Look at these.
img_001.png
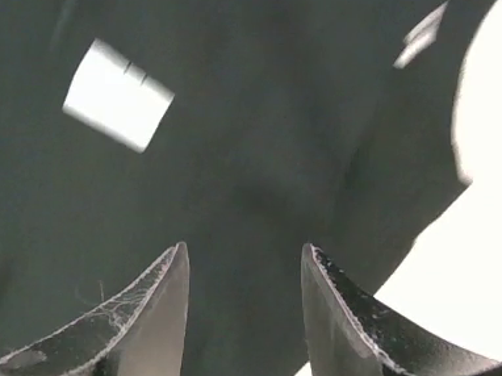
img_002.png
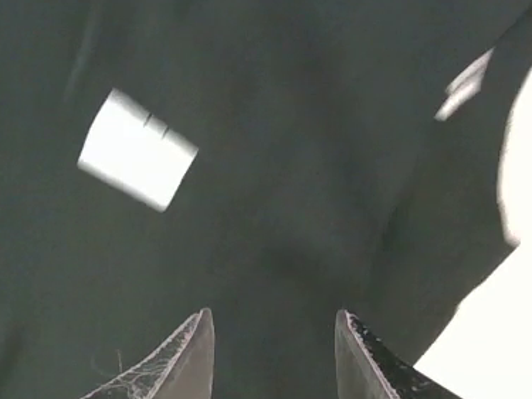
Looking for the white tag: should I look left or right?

Left

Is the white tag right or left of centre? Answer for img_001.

Left

